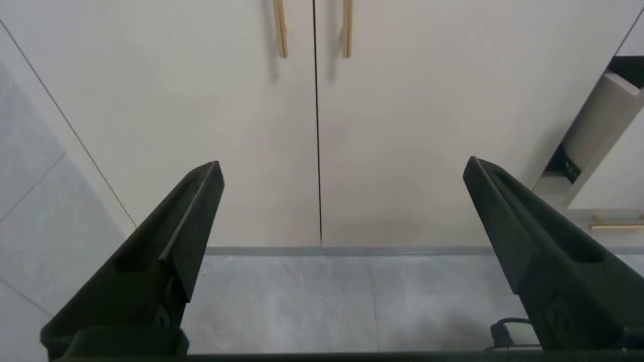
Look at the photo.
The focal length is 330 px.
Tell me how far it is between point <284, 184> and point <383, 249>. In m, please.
0.334 m.
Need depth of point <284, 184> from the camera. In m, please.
0.562 m.
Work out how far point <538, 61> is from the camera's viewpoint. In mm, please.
419 mm.
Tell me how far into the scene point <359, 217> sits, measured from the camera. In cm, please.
62.5 cm.
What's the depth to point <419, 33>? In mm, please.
392 mm.
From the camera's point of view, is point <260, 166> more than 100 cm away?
No.
